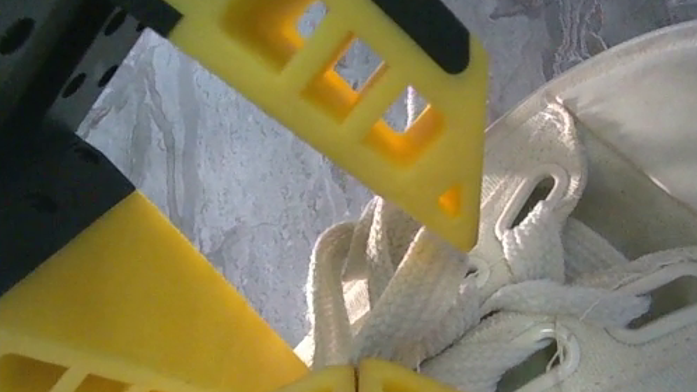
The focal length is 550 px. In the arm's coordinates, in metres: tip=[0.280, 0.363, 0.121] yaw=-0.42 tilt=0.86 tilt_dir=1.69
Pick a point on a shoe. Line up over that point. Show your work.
Shoe: pixel (685, 198)
Where the gripper would land: (433, 376)
Offset right in the image ≈ 0.054 m
Offset up in the image ≈ 0.036 m
Image right, in the arm's axes = (cos(yaw), sin(yaw)) = (cos(-0.42), sin(-0.42)) = (0.913, -0.408)
Image up, in the arm's axes = (-sin(yaw), cos(yaw)) = (0.408, 0.913)
Move = offset right · image right + offset up · image up = 0.054 · (0.913, -0.408) + 0.036 · (0.408, 0.913) = (0.064, 0.011) m
New position = tip + move = (0.280, 0.363) + (0.064, 0.011) = (0.344, 0.374) m
Length of the move = √(0.064² + 0.011²) = 0.065 m
Lined up already (within 0.02 m)? 0.065 ≥ 0.02, so no
